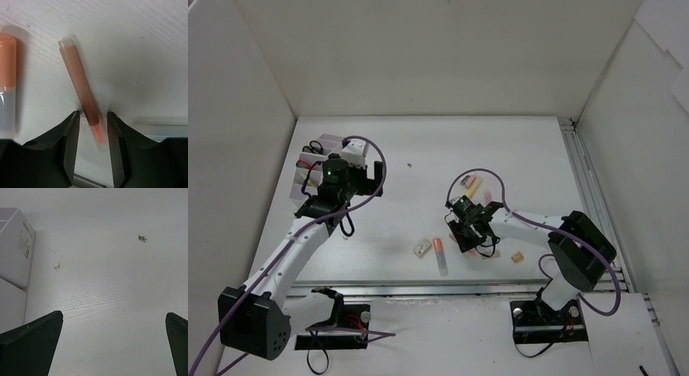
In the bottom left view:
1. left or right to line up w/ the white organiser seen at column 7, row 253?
left
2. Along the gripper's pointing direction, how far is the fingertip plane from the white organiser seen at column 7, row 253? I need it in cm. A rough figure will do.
15
